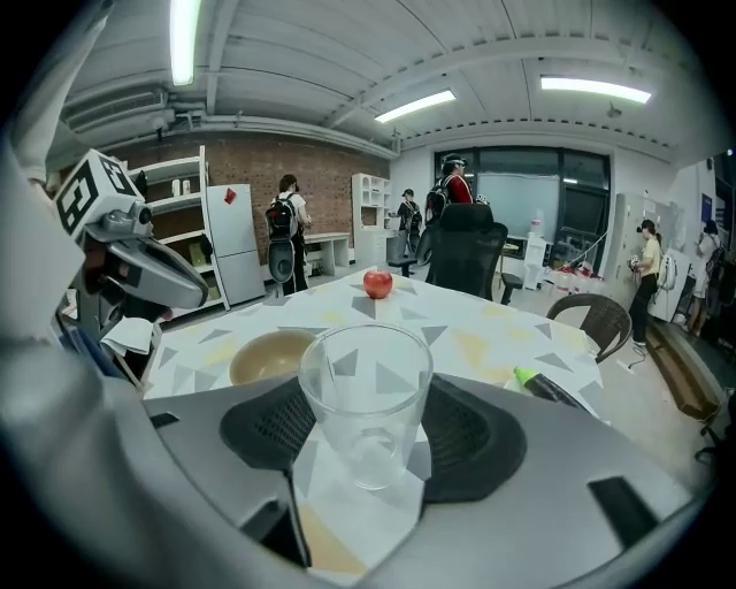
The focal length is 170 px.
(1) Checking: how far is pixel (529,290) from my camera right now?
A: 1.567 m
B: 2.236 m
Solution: B
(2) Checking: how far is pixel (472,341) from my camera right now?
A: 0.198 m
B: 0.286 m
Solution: B
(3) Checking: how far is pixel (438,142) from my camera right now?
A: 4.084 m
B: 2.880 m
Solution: B
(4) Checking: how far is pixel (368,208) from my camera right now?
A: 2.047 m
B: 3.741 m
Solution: B
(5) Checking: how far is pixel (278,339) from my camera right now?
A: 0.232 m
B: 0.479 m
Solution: A
